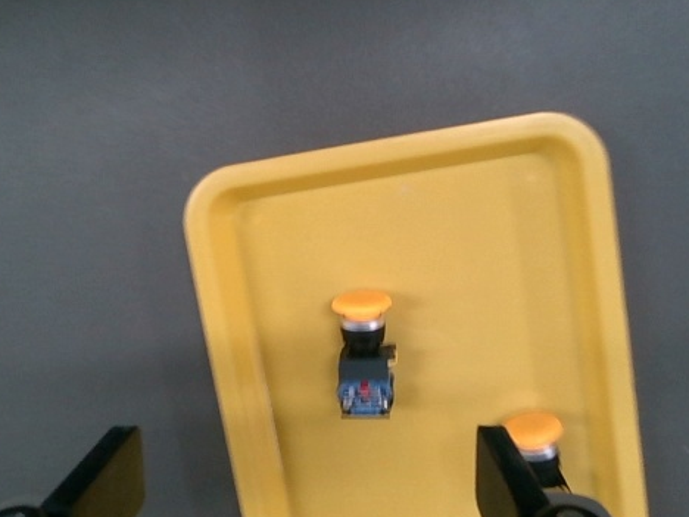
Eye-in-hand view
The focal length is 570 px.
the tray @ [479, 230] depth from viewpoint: 38.3 cm.
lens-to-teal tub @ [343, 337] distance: Not in frame.
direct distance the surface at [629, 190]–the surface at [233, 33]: 28.3 cm.
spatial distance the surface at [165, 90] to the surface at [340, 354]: 21.9 cm.
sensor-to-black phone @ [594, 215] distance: No black phone in this image.
